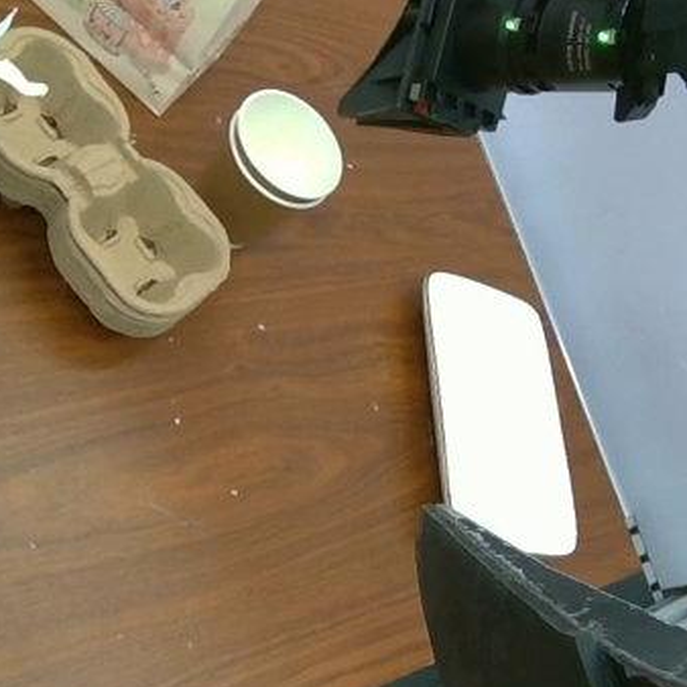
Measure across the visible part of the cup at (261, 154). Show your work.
Actual size: about 7.9 cm
Endpoints: (236, 113), (297, 212)
Apparent size = sqrt((297 - 236)^2 + (212 - 113)^2) = 116 px
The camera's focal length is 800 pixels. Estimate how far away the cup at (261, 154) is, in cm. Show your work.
Depth = focal length * actual size / apparent size = 800 * 7.9 / 116 = 54.5 cm
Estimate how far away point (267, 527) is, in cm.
57.3
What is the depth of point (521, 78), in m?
0.451
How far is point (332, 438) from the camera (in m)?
0.632
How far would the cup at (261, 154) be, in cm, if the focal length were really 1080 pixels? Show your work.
Depth = focal length * actual size / apparent size = 1080 * 7.9 / 116 = 73.6 cm
